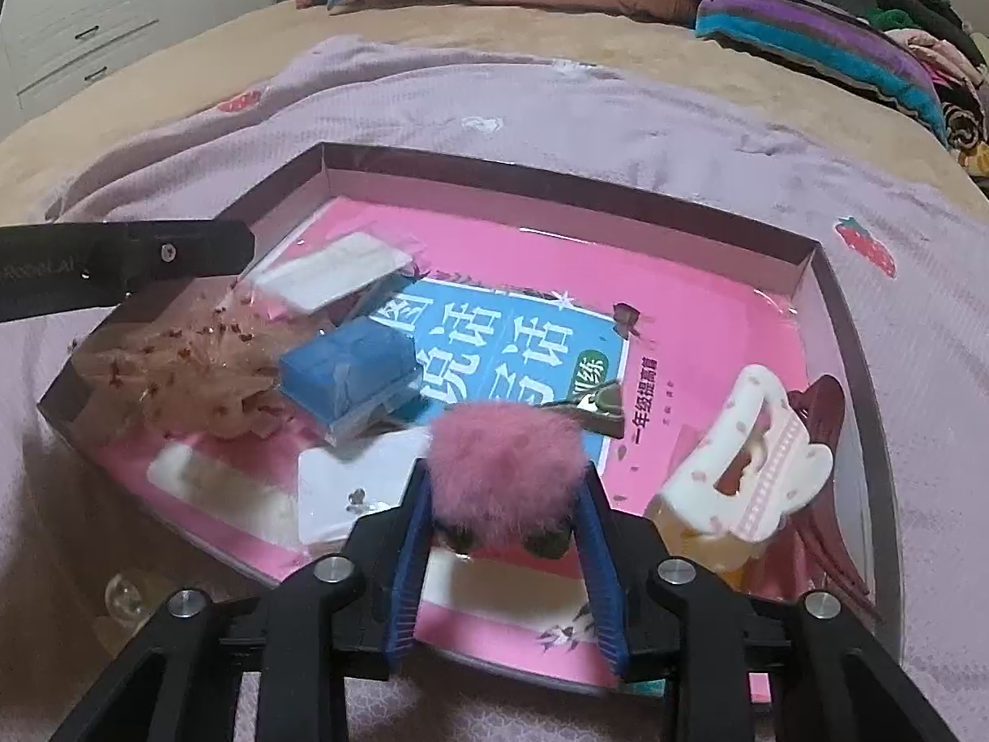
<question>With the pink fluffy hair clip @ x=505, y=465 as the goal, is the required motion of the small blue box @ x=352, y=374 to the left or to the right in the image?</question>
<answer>right</answer>
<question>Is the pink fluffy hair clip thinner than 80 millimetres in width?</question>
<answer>yes</answer>
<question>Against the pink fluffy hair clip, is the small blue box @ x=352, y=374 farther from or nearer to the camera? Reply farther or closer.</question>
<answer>farther</answer>
